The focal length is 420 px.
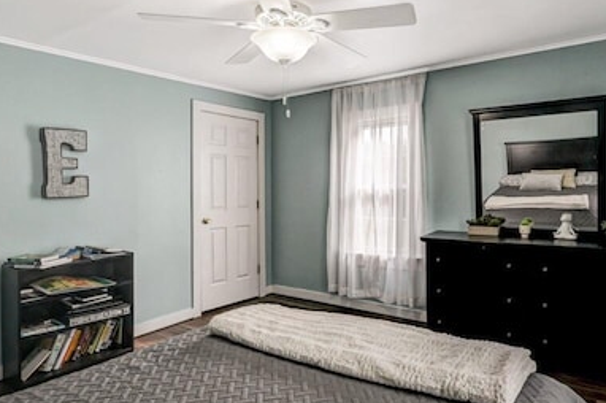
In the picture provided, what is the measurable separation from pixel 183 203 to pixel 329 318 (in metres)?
2.67

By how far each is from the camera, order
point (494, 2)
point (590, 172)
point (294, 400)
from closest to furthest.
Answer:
point (294, 400) < point (494, 2) < point (590, 172)

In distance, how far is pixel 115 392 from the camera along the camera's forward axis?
5.15ft

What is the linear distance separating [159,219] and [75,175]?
0.86m

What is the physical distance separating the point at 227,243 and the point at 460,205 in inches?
100

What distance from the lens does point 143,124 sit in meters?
4.07

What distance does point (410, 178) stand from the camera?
4044 mm

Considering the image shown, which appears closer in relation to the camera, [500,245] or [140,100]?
[500,245]

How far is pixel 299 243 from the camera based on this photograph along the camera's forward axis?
5.09m

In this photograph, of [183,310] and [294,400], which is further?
[183,310]

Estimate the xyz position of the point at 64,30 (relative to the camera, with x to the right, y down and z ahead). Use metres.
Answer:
(-1.67, -1.21, 3.09)

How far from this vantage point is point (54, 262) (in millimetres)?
3219

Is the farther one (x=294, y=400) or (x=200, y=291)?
(x=200, y=291)

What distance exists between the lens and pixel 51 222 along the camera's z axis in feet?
11.5

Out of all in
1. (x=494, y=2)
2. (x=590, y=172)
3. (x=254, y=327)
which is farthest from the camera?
(x=590, y=172)

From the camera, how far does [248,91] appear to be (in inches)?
192

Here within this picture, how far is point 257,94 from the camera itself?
5.04 metres

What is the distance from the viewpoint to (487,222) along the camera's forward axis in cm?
339

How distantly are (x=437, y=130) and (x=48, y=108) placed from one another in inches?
131

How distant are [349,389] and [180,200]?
3.23 meters

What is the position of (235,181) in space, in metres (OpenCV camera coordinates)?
(-0.75, -0.23, 4.90)

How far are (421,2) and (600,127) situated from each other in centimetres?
175

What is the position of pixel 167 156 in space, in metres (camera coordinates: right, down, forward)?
(-1.31, -0.45, 4.25)
